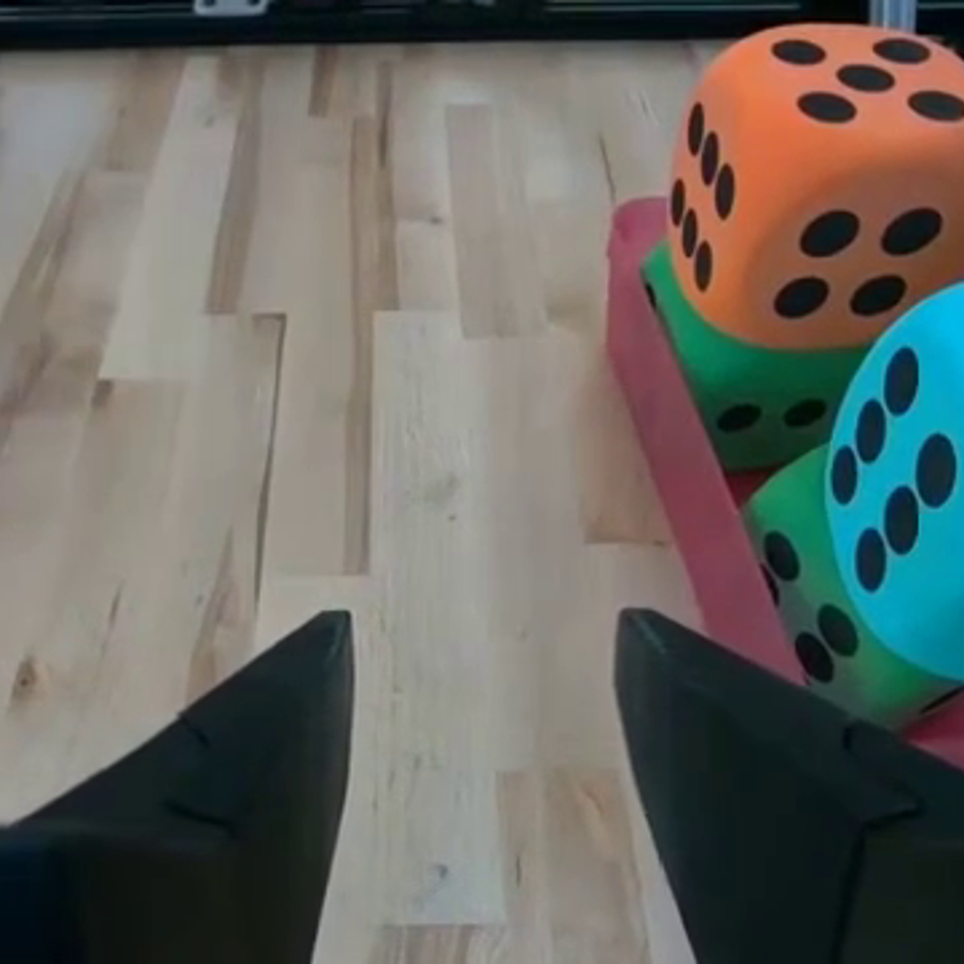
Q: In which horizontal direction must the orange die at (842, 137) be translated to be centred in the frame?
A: left
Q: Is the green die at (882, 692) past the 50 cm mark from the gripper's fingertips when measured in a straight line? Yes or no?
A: no
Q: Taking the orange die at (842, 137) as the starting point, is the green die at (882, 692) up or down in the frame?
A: down
